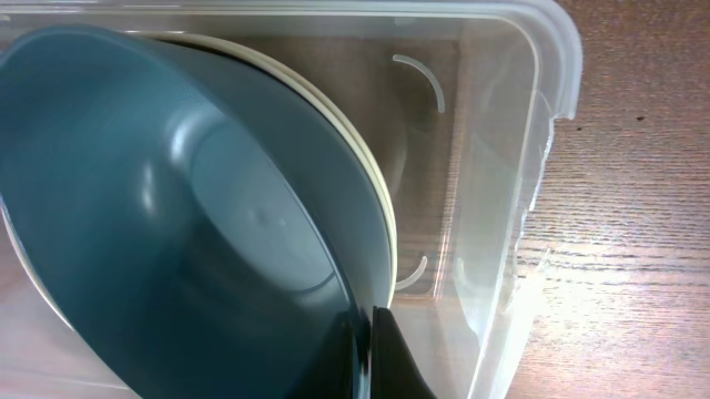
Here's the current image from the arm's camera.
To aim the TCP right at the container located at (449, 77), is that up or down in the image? up
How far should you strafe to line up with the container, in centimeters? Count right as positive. 5
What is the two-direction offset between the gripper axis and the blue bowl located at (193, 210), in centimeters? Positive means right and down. -9, 2
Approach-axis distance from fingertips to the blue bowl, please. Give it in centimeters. 12
